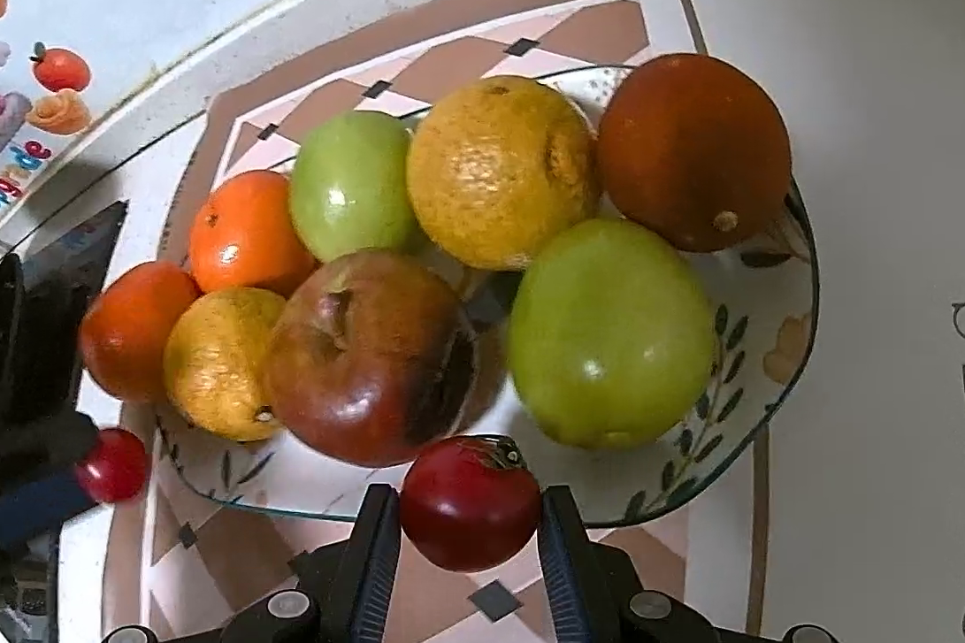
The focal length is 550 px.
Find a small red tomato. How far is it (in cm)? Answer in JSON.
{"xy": [471, 504], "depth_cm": 10.9}
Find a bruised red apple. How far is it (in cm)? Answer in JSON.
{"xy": [374, 371], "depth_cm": 13.9}
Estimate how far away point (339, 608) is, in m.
0.076
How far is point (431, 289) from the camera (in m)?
0.148
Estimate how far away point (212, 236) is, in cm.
19.9
